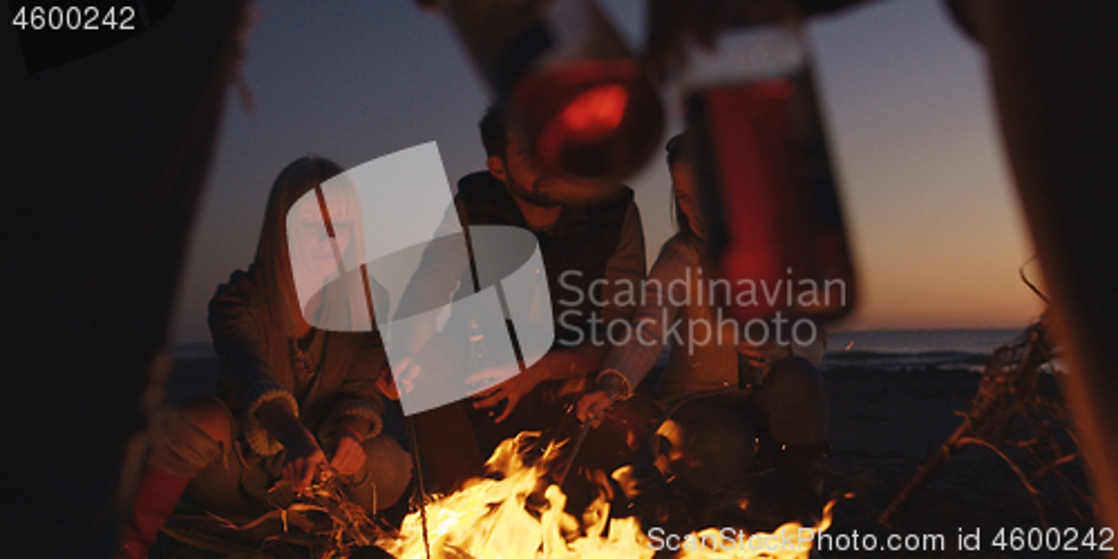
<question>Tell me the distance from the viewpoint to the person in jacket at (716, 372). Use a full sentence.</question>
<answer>Measured from the camera, the person in jacket at (716, 372) is 1.94 m away.</answer>
